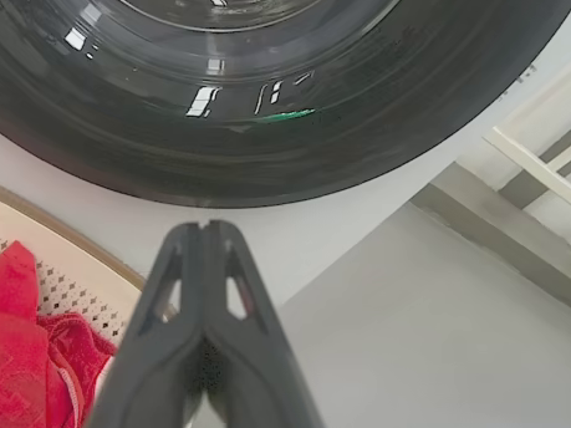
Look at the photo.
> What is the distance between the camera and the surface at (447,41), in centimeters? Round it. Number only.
42
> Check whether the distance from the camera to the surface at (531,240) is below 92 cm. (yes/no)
No
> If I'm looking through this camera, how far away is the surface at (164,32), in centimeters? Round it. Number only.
45
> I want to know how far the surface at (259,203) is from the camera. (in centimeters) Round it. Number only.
48
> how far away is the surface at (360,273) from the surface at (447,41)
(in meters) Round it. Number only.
0.76
